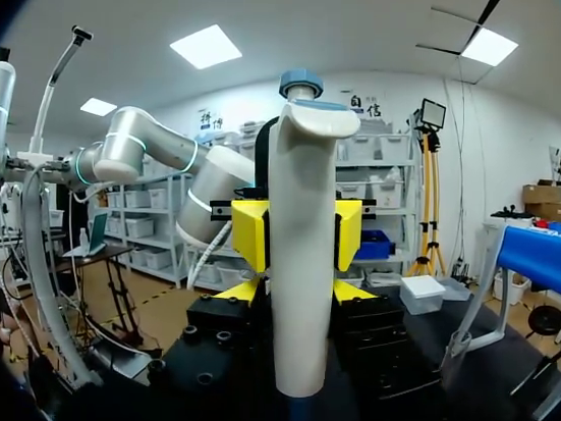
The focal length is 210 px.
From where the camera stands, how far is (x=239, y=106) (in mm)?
2544

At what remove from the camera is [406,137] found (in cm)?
155.0

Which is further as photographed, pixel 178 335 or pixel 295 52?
pixel 295 52

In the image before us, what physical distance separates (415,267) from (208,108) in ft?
10.205

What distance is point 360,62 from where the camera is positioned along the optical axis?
1929 millimetres

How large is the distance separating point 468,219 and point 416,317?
2373mm

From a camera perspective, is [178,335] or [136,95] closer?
[178,335]

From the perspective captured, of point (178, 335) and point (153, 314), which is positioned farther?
point (153, 314)

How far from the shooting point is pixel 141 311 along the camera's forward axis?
165.0 cm

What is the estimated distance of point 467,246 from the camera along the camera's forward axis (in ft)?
6.086

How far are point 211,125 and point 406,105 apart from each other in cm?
252.3

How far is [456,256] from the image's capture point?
1901 millimetres

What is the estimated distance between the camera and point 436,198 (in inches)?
64.26

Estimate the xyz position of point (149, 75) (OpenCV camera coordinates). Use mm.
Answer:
(-1714, -1661, 1948)

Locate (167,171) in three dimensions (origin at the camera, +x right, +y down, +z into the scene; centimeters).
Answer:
(-137.8, -45.2, 232.3)

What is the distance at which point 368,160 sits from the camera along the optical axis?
5.490 feet

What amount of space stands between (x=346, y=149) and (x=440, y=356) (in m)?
1.796
